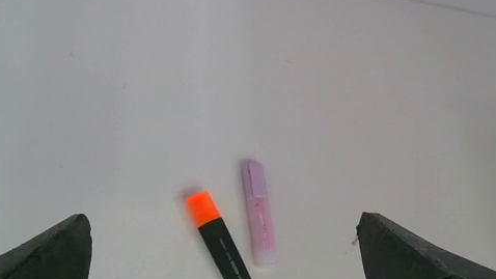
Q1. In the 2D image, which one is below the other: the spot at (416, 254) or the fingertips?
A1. The spot at (416, 254) appears below the fingertips in the 2D image.

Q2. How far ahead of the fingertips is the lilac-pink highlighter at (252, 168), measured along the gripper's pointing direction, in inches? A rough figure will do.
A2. The lilac-pink highlighter at (252, 168): 9 in.

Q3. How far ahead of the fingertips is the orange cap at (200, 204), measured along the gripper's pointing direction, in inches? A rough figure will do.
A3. The orange cap at (200, 204): 7 in.

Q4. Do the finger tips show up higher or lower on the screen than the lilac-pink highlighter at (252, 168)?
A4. The finger tips are lower in the picture.

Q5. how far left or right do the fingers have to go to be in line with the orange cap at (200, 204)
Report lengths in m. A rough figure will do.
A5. Roughly 0.03 m left for the orange cap at (200, 204).

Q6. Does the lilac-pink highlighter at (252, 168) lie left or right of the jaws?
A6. My answer: right.

